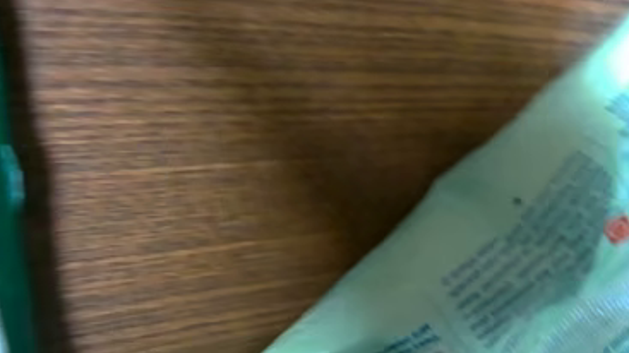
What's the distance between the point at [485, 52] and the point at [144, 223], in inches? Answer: Roughly 3in in a straight line.
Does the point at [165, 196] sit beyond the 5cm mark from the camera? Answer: Yes
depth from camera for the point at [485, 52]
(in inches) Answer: Approximately 5in.
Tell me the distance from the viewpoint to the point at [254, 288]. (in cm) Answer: 11cm.
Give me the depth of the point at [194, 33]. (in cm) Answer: 10cm, roughly.
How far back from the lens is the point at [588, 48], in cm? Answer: About 13cm.
